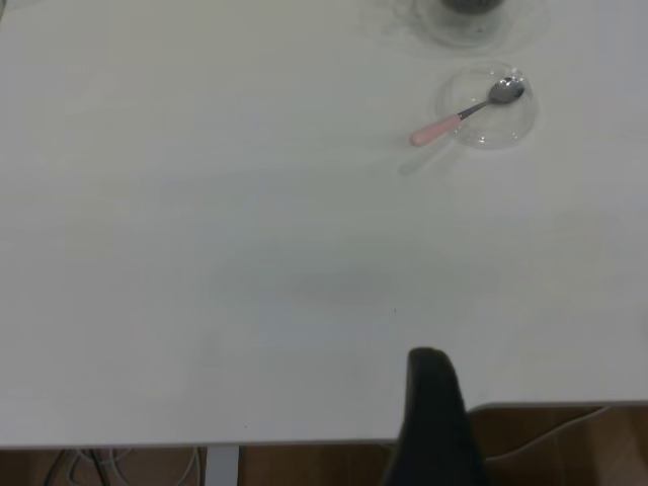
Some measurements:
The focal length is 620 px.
How far does the surface at (240,362) sit from the surface at (50,159)?

roughly 262 mm

What's the camera's distance to the surface at (13,339)?

roughly 492 mm

Depth check: is the surface at (210,411) in front of the surface at (206,176) from the camera's point of view? Return a boolean.

true

Would the surface at (240,362) be farther from the viewpoint than the surface at (401,105)? Return a boolean.

false

In the actual world, the surface at (401,105) is how far from the surface at (206,176)?

roughly 193 mm

Please verify whether the lens is less than 240 mm from the surface at (50,159). Return a boolean.

false

